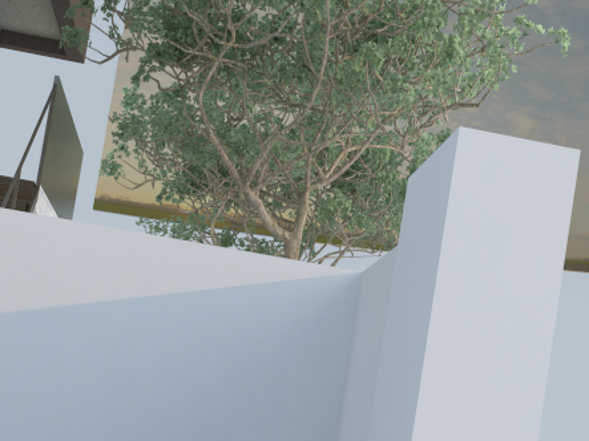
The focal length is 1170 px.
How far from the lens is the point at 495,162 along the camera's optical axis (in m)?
4.54

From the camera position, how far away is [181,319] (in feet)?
27.3

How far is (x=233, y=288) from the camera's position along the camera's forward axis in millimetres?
8396

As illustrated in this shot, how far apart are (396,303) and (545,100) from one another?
57.3 feet

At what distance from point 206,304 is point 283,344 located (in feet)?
2.02

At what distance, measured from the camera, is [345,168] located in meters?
10.9

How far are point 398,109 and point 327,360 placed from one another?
2872 mm

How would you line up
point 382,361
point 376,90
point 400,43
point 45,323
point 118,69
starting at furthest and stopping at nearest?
1. point 118,69
2. point 400,43
3. point 376,90
4. point 45,323
5. point 382,361

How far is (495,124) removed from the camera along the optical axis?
72.7ft

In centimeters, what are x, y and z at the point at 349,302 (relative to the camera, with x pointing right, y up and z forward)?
(39, -59, 847)

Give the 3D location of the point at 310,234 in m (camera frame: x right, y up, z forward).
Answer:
(0.23, -0.21, 17.03)

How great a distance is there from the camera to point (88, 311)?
27.1 ft

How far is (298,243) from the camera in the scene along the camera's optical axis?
34.8 feet

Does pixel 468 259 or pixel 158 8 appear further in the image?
pixel 158 8

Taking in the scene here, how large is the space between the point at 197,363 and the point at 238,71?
10.9 ft

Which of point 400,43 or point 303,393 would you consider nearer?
point 303,393

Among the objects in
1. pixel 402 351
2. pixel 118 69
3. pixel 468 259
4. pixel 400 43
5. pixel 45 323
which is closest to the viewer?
pixel 468 259

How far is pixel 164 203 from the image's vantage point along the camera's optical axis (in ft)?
75.2

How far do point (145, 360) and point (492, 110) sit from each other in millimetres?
15073

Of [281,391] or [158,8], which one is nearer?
[281,391]

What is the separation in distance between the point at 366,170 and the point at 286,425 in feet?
27.7

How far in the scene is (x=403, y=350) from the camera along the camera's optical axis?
190 inches

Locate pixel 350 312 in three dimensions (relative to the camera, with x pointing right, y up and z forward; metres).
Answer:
(0.40, -0.67, 8.46)
